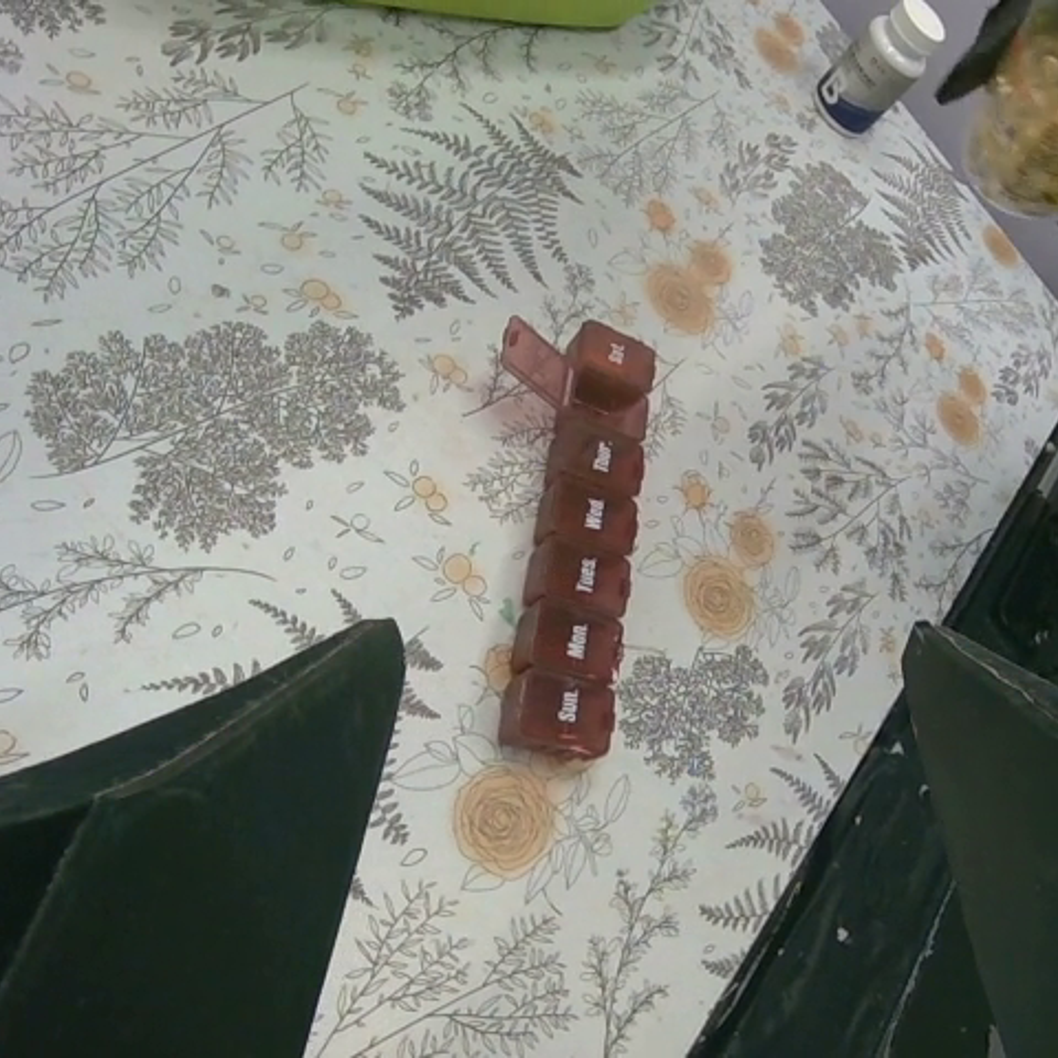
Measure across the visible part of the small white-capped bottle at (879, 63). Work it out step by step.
Real span ≈ 5.0 cm
Edges: (855, 42), (910, 90)
Span in pixels = sqrt((910 - 855)^2 + (90 - 42)^2) = 73 px
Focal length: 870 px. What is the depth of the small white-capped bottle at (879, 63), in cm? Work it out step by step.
Distance = focal length * real span / span in pixels = 870 * 5.0 / 73 = 59.6 cm
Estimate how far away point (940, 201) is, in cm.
67.7
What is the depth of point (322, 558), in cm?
32.0
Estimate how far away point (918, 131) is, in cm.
69.2
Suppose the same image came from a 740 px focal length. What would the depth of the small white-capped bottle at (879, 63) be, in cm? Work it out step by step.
Distance = focal length * real span / span in pixels = 740 * 5.0 / 73 = 50.7 cm
